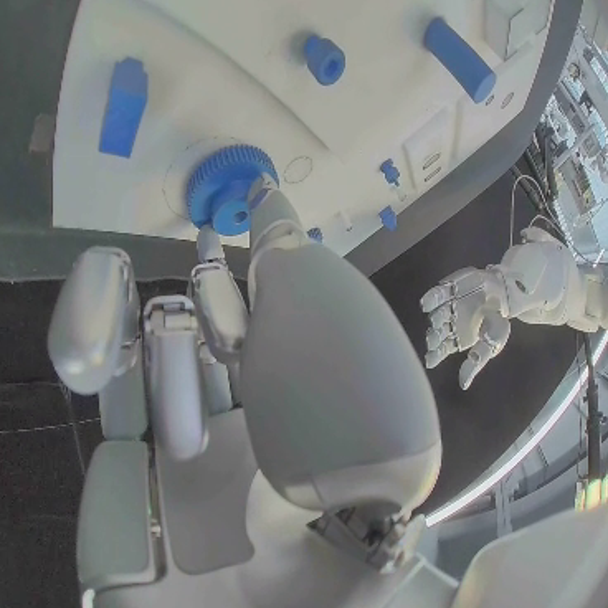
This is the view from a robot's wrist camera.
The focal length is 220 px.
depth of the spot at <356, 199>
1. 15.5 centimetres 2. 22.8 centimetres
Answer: 2. 22.8 centimetres
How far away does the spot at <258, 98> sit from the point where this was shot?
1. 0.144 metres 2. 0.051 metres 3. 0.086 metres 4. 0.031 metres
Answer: 3. 0.086 metres
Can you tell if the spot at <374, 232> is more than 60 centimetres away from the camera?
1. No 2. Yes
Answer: 1. No
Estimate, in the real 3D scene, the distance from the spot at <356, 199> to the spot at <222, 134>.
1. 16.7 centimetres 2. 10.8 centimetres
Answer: 1. 16.7 centimetres
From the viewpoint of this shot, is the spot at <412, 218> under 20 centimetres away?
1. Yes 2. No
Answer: 2. No
